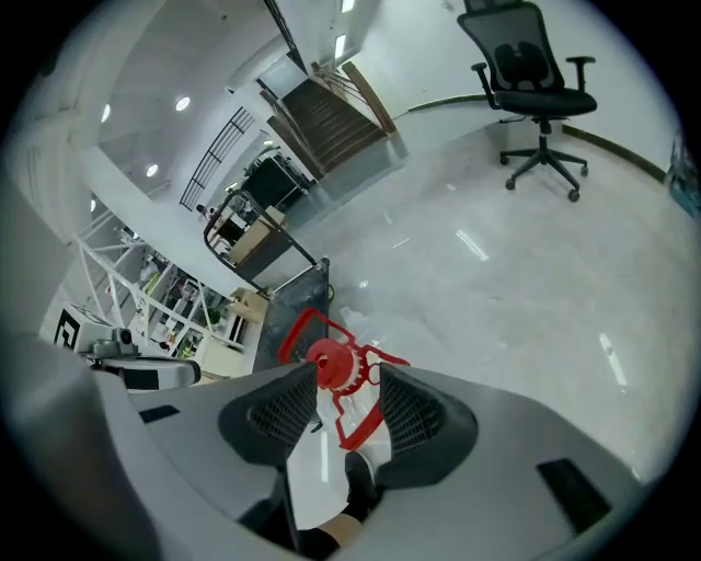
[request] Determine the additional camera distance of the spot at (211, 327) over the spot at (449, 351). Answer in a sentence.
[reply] In this image, the spot at (211, 327) is behind the spot at (449, 351) by roughly 0.88 meters.
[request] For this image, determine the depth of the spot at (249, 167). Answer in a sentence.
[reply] The spot at (249, 167) appears at a camera distance of 2.40 meters.
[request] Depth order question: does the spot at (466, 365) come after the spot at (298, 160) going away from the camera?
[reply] No
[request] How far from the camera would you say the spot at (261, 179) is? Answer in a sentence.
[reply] Measured from the camera, the spot at (261, 179) is 2.09 meters away.
